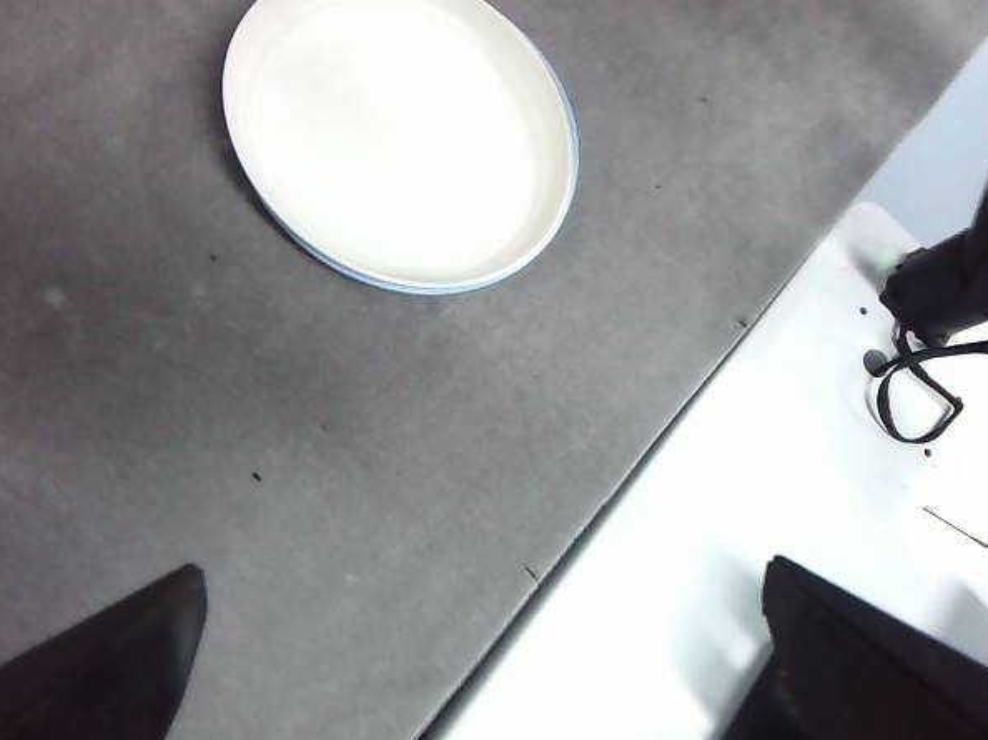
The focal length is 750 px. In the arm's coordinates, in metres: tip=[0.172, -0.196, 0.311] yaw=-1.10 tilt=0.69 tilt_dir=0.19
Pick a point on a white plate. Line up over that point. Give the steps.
White plate: pixel (403, 132)
Where the gripper would land: (366, 618)
Error right in the image: about 0.008 m
Error up in the image: about 0.282 m
Image right, in the arm's axes = (cos(yaw), sin(yaw)) = (cos(-1.10), sin(-1.10)) = (0.454, -0.891)
Image up, in the arm's axes = (-sin(yaw), cos(yaw)) = (0.891, 0.454)
Move = error right * image right + error up * image up = 0.008 * (0.454, -0.891) + 0.282 * (0.891, 0.454) = (0.255, 0.121) m
Target = tip + move = (0.172, -0.196) + (0.255, 0.121) = (0.427, -0.075) m
Length of the move = sqrt(0.255^2 + 0.121^2) = 0.282 m
Lined up before the move (within 0.02 m)? 0.282 >= 0.02, so no
